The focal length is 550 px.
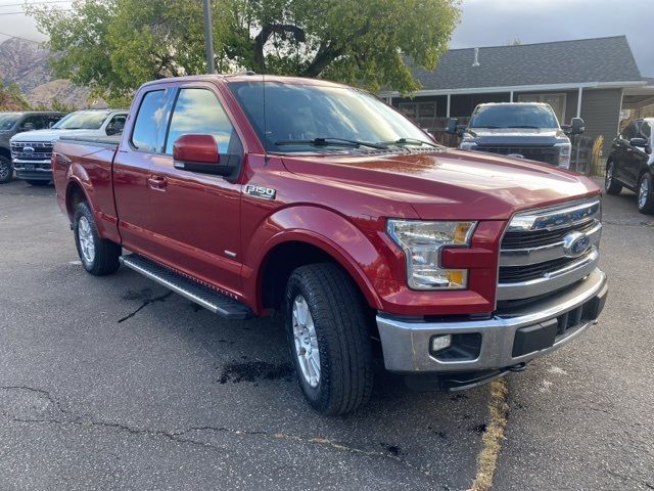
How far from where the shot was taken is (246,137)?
3.56m

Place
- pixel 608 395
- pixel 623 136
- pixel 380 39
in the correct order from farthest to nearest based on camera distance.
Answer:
pixel 380 39
pixel 623 136
pixel 608 395

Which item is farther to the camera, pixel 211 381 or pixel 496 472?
pixel 211 381

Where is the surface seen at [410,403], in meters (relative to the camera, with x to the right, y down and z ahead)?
(0.51, 0.96, 3.38)

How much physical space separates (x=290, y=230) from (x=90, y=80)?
18021 millimetres

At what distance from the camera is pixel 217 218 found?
374 cm

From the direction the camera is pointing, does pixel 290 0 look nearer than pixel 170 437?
No

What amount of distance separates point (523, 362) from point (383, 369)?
3.90 feet

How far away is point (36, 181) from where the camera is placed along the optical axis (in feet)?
48.1

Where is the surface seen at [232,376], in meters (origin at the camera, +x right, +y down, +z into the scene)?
(-0.64, 0.89, 3.74)

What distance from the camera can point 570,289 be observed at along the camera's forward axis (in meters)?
3.17

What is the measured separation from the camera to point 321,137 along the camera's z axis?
377 cm

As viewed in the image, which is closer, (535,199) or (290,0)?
(535,199)

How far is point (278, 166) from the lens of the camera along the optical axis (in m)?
3.33

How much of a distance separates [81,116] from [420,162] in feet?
41.5

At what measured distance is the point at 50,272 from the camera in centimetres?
637

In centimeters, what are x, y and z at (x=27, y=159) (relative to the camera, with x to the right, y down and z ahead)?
(-736, -212, 1359)

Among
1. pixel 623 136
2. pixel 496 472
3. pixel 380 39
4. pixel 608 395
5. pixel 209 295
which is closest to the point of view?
pixel 496 472

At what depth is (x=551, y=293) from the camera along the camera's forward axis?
3.03 m

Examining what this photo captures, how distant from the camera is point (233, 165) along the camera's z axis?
3.50m

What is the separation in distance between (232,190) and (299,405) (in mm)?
1407

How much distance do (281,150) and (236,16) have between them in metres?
15.2

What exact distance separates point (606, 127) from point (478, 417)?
22006mm
